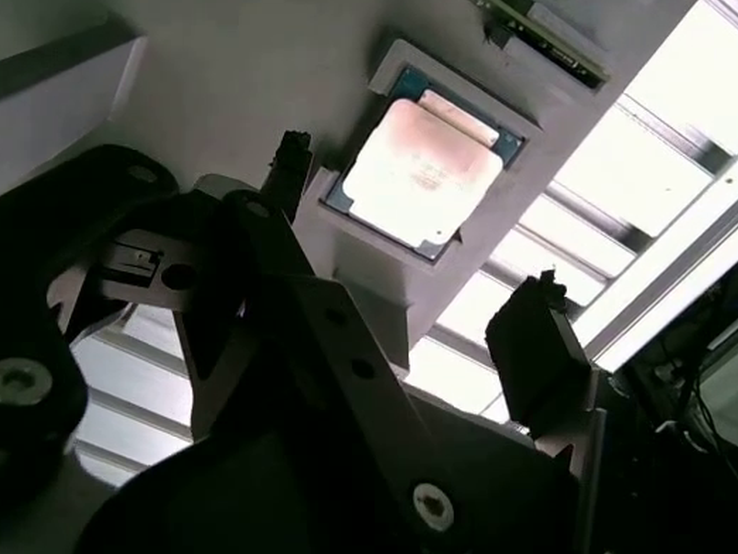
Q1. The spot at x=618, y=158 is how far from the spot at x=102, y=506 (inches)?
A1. 7.8

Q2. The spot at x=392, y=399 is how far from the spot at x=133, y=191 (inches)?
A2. 2.3

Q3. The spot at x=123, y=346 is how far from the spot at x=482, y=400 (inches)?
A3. 6.7

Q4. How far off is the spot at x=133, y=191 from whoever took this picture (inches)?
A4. 3.8

